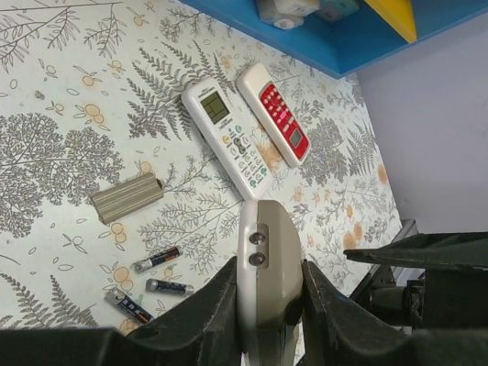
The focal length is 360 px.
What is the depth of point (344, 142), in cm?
60.8
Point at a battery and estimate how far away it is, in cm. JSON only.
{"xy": [140, 266], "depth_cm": 28.7}
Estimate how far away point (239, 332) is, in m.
0.112
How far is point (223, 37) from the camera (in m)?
0.415
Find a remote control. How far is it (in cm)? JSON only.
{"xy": [204, 98], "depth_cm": 34.9}
